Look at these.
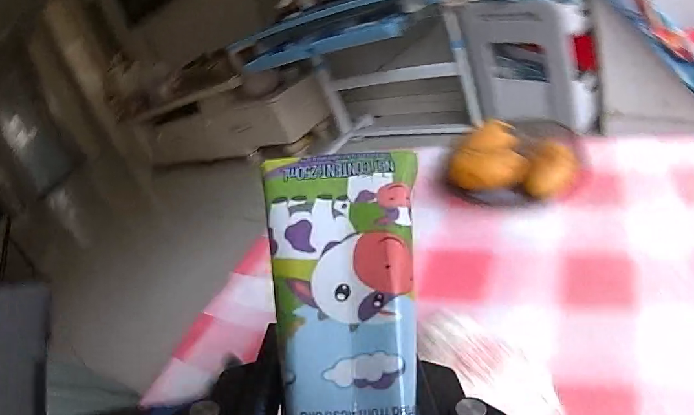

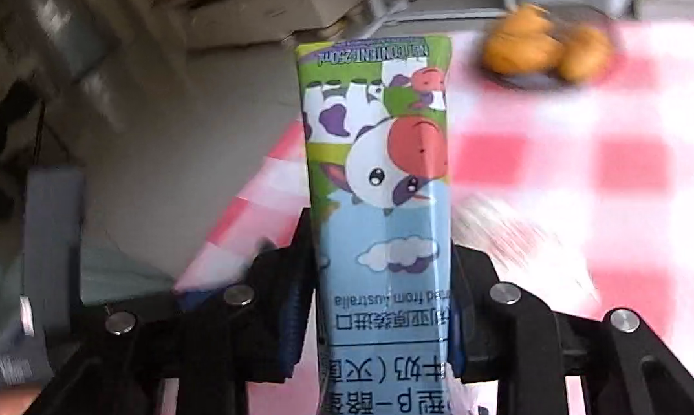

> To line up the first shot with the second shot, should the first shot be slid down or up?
Up
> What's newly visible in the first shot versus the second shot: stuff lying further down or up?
Up
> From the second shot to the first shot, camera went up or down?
Up
